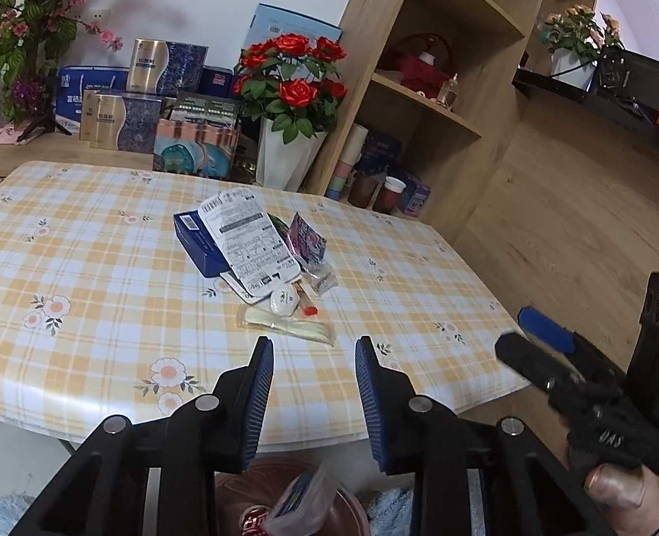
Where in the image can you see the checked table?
[59,250]

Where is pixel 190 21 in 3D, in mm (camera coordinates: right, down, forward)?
(-421, -768, 680)

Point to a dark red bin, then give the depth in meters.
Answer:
(351, 511), 0.368 meters

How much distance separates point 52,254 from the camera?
32.2cm

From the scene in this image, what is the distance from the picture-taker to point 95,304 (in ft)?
1.003

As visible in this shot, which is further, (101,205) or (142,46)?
(142,46)

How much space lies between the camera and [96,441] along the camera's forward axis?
2.15 inches

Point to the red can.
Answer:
[257,522]

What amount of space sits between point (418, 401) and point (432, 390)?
385mm

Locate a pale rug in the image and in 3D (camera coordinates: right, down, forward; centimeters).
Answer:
(392,511), at (11.6, 42.0, 41.7)

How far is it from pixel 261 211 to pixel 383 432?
44.9 cm

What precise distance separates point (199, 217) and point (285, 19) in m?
0.695

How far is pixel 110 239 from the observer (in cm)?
40.0

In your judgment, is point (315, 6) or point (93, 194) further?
point (315, 6)

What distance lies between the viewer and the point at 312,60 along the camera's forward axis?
1.902 feet

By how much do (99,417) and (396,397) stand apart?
0.295m

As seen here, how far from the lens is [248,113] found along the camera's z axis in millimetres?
684

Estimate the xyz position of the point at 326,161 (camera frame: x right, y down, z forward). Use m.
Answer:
(-0.007, -0.271, 0.773)

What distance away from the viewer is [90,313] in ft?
0.965

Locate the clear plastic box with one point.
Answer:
[300, 504]

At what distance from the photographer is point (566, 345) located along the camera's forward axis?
7.62 inches
